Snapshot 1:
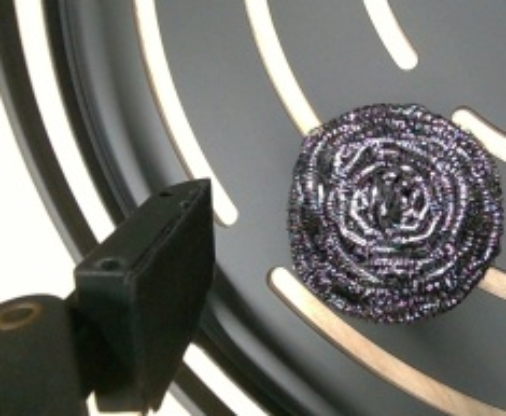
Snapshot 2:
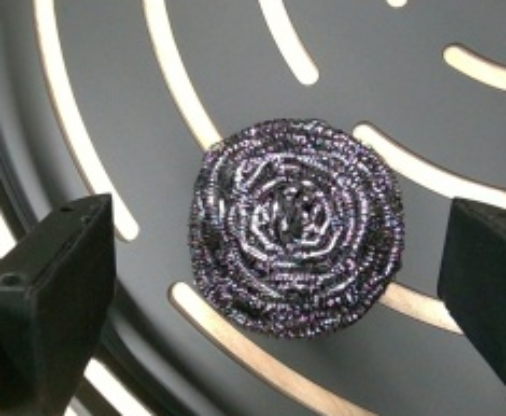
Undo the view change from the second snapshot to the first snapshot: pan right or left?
right
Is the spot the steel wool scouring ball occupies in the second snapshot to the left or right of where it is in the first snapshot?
left
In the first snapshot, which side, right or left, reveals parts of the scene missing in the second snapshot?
left
